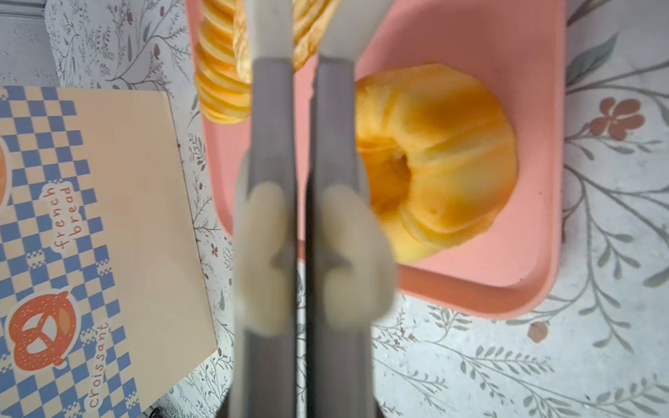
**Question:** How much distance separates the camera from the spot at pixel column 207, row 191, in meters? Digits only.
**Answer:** 0.360

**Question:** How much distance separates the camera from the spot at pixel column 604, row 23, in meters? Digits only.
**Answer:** 0.142

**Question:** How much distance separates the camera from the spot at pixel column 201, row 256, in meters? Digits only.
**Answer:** 0.391

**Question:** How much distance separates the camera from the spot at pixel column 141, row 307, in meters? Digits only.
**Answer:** 0.329

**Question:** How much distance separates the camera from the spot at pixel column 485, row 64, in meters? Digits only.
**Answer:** 0.167

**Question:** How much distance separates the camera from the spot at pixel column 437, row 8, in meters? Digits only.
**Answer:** 0.174

